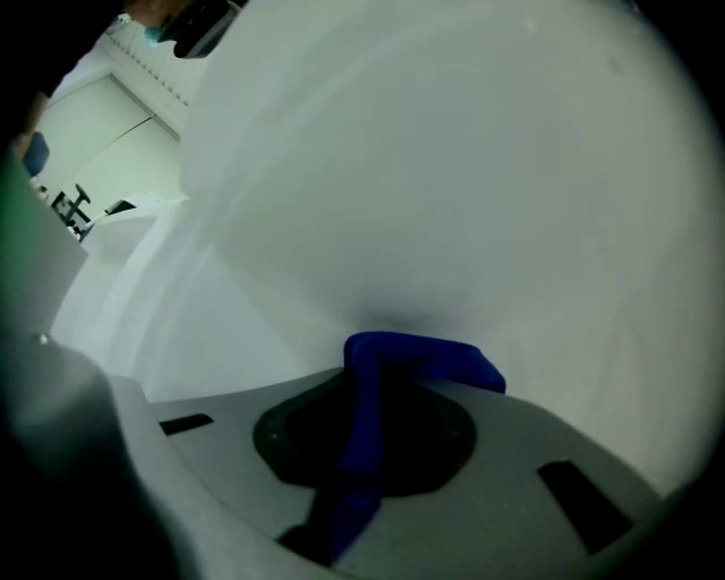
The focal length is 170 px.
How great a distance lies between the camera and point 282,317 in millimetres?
131

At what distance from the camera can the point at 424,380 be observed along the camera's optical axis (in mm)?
77

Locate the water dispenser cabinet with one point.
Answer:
[454,170]

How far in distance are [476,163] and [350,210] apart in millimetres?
116

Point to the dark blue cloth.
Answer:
(425, 356)

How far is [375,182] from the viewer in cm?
11.1

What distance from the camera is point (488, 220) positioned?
11.4cm

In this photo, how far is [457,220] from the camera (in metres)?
0.11

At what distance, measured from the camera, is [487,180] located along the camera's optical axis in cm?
11.2

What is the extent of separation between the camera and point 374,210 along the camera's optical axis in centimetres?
11.4

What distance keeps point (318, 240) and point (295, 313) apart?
60 mm

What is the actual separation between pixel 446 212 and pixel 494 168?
0.07 meters

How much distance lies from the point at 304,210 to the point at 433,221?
3.73 inches

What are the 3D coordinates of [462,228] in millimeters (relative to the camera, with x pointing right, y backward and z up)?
(73, -114, 43)

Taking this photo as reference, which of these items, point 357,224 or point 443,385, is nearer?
point 443,385

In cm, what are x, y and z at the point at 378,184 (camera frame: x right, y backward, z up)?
(1.0, -11.1, 7.2)

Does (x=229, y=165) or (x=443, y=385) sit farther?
(x=229, y=165)

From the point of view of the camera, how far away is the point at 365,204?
11.3cm
